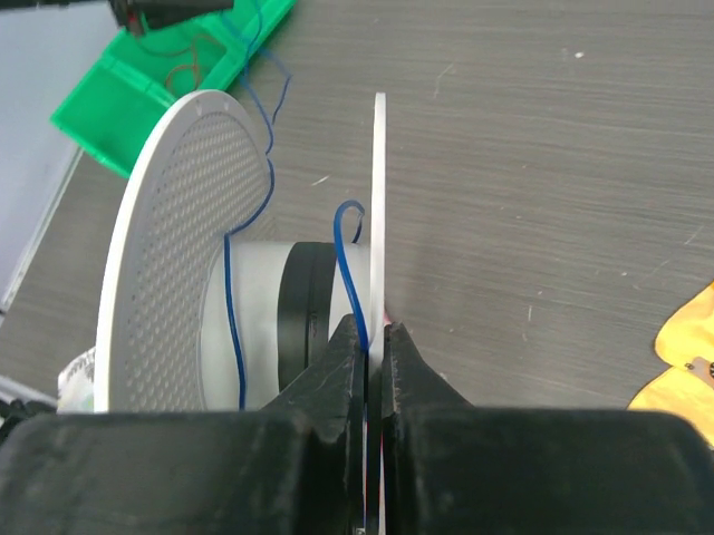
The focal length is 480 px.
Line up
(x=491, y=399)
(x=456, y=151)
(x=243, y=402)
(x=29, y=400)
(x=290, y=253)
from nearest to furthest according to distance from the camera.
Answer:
(x=243, y=402) < (x=290, y=253) < (x=491, y=399) < (x=456, y=151) < (x=29, y=400)

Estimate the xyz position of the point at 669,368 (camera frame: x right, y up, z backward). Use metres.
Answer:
(0.305, -0.098, -0.448)

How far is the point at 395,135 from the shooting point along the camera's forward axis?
62.5 centimetres

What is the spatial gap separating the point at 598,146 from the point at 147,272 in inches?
21.34

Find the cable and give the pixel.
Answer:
(340, 242)

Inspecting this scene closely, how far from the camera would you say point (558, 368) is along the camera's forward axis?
1.579 ft

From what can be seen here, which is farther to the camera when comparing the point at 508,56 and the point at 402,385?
the point at 508,56

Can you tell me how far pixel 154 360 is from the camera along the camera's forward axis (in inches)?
5.23

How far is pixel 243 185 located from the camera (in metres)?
0.194

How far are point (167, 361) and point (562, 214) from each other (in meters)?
0.488

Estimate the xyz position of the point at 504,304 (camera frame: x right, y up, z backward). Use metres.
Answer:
(0.162, -0.041, -0.517)

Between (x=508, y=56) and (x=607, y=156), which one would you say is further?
(x=508, y=56)

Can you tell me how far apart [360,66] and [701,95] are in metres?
0.421

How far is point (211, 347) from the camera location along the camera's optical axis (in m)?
0.161

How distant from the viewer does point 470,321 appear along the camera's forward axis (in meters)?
0.524

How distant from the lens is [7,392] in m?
0.694

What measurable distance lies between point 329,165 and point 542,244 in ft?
0.952

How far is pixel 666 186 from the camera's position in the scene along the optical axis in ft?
1.637
